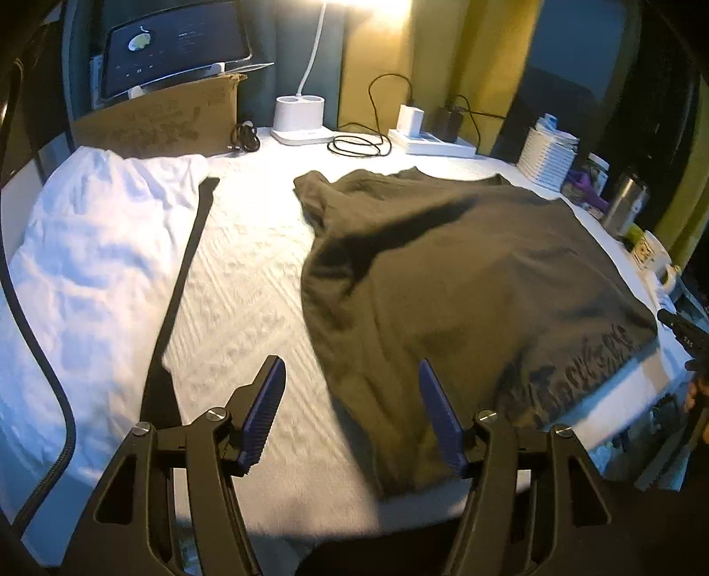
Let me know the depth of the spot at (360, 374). ~16.1 centimeters
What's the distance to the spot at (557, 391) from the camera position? ~16.3 centimeters
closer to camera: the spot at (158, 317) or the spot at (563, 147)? The spot at (158, 317)
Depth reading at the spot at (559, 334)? ~19.8 centimeters
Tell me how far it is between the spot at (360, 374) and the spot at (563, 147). ~61.9 centimeters
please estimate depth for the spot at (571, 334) ~20.2 centimeters
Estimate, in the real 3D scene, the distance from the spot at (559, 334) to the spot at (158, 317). ~33.1 centimeters
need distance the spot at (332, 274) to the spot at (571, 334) ~23.8 centimeters
